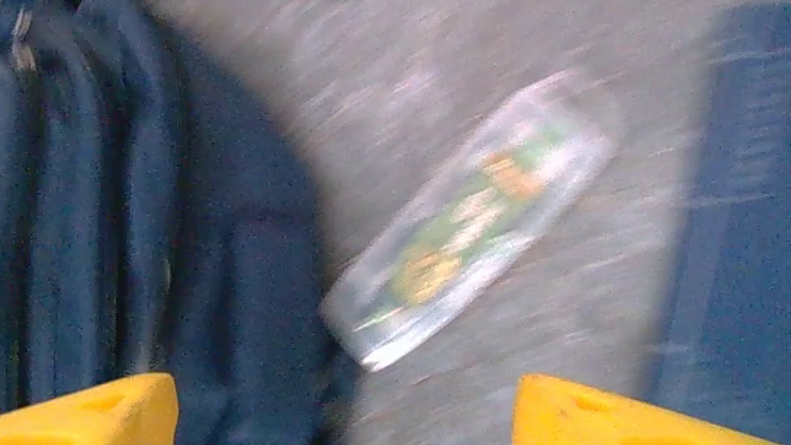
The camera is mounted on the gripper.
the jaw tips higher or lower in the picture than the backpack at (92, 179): Lower
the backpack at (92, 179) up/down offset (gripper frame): Down: 3.2cm
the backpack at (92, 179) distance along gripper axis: 15.5cm
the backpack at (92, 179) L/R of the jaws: Left
